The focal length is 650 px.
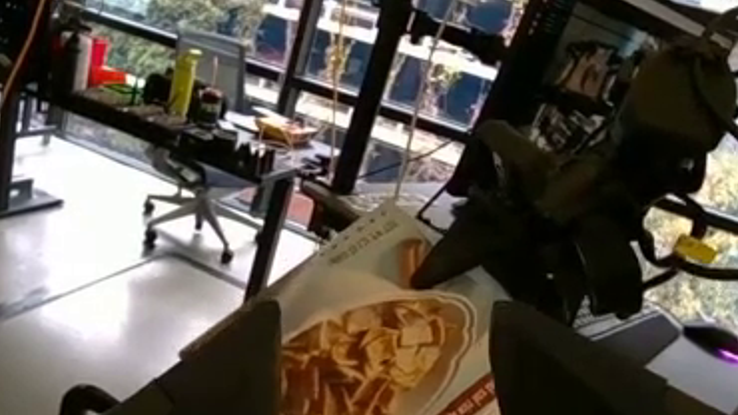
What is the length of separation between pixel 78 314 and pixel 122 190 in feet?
4.275

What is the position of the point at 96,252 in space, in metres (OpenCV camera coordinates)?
(-1.201, 0.197, 2.757)

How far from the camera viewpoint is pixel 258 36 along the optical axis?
3.446 m

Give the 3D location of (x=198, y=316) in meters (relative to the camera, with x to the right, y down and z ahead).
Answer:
(-0.702, 0.445, 2.598)

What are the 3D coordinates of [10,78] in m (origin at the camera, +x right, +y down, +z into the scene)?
(-1.202, -0.432, 2.079)

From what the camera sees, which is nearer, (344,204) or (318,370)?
(318,370)

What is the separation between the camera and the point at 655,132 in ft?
1.328

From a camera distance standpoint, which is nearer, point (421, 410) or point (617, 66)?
point (421, 410)

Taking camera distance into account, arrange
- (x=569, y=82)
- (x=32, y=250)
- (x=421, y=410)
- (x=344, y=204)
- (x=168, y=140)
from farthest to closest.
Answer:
(x=32, y=250) → (x=168, y=140) → (x=344, y=204) → (x=569, y=82) → (x=421, y=410)

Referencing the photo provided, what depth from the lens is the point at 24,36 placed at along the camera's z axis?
205.9 centimetres

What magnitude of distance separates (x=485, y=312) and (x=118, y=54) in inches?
141.93

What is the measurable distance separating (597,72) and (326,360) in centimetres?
80.2

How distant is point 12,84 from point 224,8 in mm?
1564

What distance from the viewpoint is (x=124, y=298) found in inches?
98.90

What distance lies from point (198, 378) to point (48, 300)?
99.47 inches

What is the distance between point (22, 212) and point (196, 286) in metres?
0.888

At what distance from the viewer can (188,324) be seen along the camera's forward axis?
8.260 ft

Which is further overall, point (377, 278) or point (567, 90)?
point (567, 90)

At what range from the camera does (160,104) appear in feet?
7.348

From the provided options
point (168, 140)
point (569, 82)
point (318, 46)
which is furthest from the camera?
point (318, 46)

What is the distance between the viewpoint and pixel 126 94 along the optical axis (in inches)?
86.26

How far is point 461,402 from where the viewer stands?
1.199 feet

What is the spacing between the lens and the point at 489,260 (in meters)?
0.441
